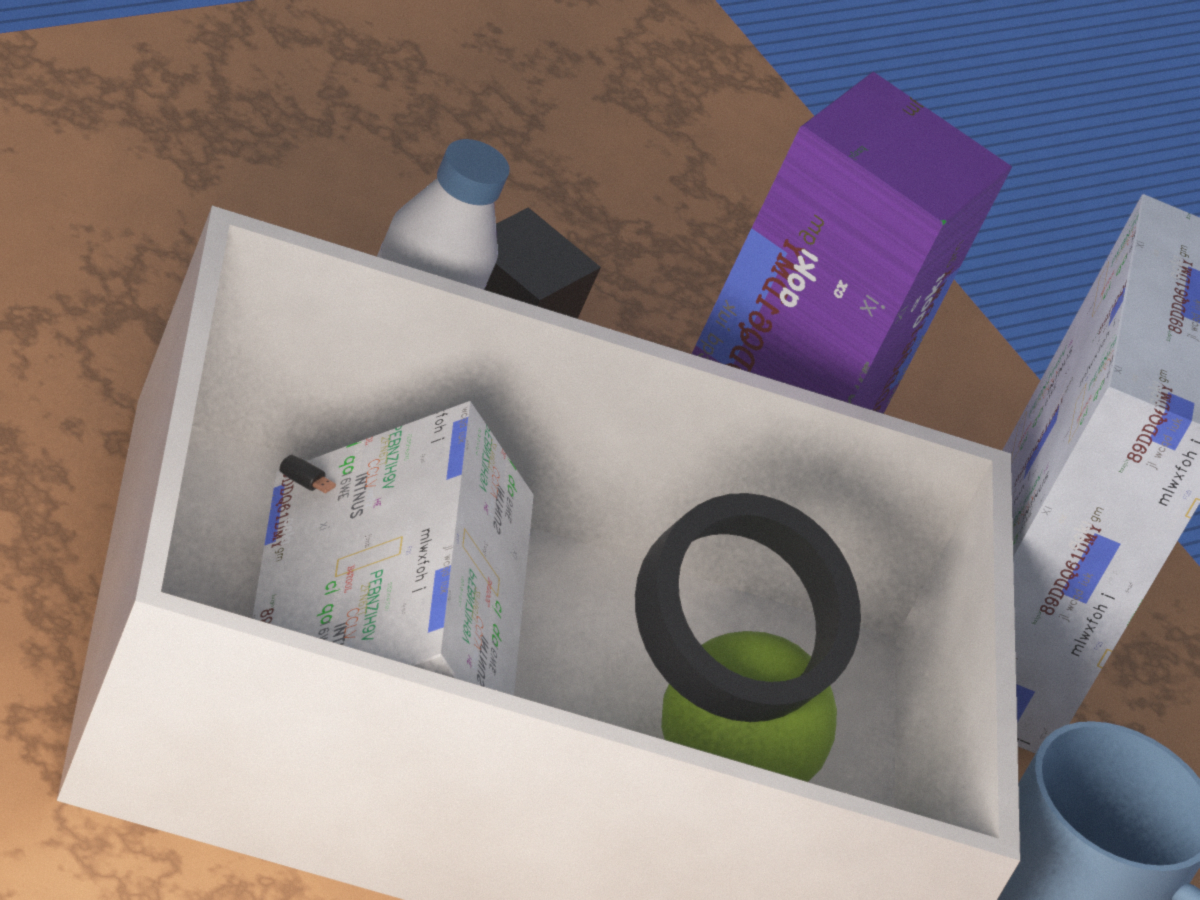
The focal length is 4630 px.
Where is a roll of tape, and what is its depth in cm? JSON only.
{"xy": [695, 660], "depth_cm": 196.2}
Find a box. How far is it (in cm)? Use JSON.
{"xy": [854, 247], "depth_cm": 210.8}
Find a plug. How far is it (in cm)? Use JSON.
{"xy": [305, 474], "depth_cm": 200.8}
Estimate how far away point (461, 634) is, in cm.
191.5
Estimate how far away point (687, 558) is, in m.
2.145
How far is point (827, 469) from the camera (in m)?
2.106
